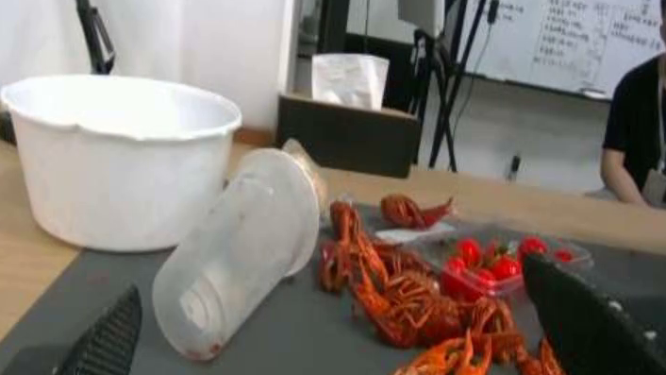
Between the tissue box seen at 348,138 and the white round plastic bowl seen at 122,155, the one that comes first in depth is the white round plastic bowl.
The physical length of the tissue box seen at 348,138 comes to roughly 0.234 meters.
